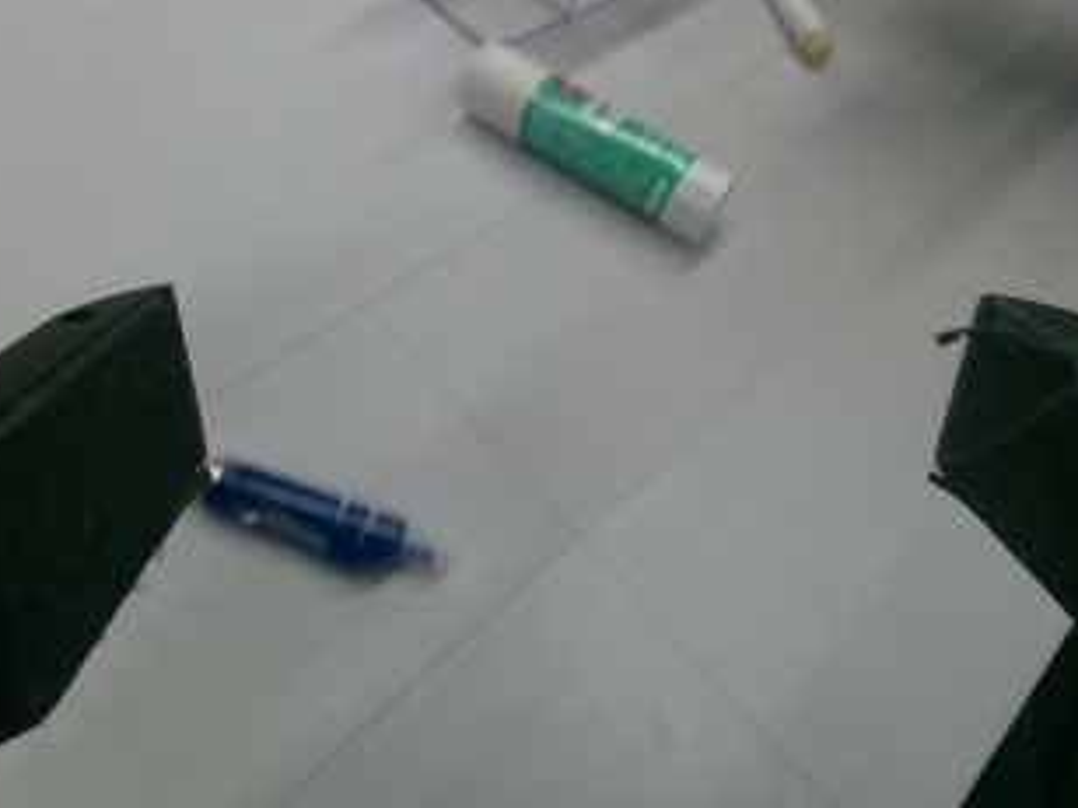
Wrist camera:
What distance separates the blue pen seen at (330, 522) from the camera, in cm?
Maybe 18.4 cm.
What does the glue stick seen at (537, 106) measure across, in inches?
Just about 0.9 in.
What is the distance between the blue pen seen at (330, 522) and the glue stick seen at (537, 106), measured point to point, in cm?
15.1 cm
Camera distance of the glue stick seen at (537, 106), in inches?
Maybe 9.8 in.
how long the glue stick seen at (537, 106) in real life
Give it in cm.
That's around 9.5 cm.
